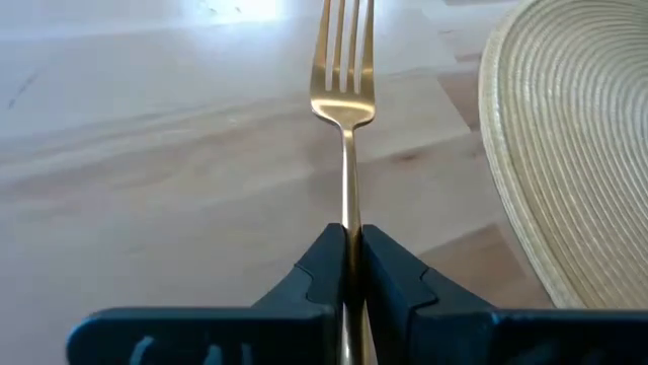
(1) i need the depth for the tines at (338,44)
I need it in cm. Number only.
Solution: 14.4
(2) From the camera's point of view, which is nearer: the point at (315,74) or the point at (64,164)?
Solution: point at (64,164)
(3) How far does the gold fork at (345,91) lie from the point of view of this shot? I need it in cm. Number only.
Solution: 13.6
